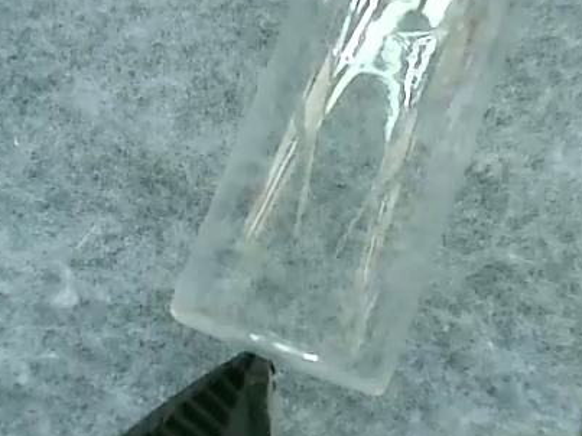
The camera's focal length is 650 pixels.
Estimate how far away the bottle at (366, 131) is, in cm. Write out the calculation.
Physical span ≈ 5.0 cm
Edge pixels: (257, 88), (466, 172)
Apparent span = √((466 - 257)² + (172 - 88)²) = 225 px
Depth = focal length · physical span / apparent span = 650 · 5.0 / 225 = 14.4 cm
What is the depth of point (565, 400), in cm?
13.3
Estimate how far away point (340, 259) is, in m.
0.140
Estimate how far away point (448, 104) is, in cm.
14.2
